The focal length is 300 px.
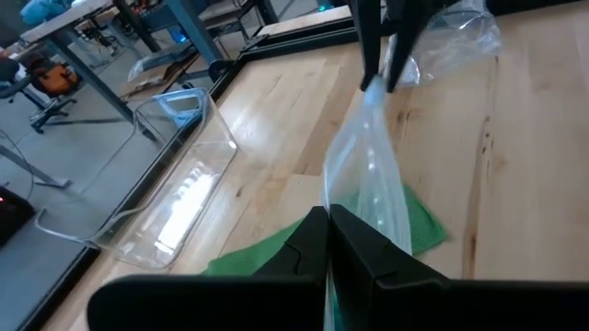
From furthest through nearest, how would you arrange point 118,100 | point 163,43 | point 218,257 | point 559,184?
point 163,43 > point 118,100 > point 218,257 > point 559,184

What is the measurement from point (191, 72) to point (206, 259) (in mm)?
1700

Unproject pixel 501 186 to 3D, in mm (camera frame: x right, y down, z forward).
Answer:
(195, 18, 281)

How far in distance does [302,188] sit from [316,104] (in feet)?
0.564

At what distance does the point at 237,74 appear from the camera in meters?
0.690

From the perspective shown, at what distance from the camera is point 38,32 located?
63.12 inches

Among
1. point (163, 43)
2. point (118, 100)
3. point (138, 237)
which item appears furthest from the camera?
point (163, 43)

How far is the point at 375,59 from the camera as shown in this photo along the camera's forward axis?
5.63 inches

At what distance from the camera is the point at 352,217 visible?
0.093 meters

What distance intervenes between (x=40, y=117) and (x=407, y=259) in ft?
17.933

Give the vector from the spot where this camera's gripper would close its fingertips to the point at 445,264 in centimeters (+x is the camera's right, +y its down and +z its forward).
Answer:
(11.9, 6.5, 14.7)

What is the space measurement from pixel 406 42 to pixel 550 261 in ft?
0.707

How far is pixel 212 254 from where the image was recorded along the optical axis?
1.207 ft

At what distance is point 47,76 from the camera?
14.060 ft

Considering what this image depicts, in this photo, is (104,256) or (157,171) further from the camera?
(157,171)

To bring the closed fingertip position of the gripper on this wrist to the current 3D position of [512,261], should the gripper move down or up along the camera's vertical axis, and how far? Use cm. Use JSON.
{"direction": "down", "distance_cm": 5.7}

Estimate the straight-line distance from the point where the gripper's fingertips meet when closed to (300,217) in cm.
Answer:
24.5

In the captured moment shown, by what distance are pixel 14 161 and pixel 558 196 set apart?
12.695 ft

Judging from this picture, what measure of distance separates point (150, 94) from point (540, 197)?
2168 millimetres

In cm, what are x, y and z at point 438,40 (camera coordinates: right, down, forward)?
(21.4, -19.1, 44.5)

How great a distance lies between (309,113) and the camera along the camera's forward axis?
18.83 inches

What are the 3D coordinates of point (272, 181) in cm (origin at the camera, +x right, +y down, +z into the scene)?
(-3.2, 1.9, 40.9)

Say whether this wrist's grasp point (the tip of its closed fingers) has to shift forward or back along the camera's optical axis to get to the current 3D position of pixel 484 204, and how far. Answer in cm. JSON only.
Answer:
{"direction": "forward", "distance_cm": 16.7}

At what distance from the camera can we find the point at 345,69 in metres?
0.523

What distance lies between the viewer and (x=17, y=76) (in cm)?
415.5

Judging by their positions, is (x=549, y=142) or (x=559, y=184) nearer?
(x=559, y=184)
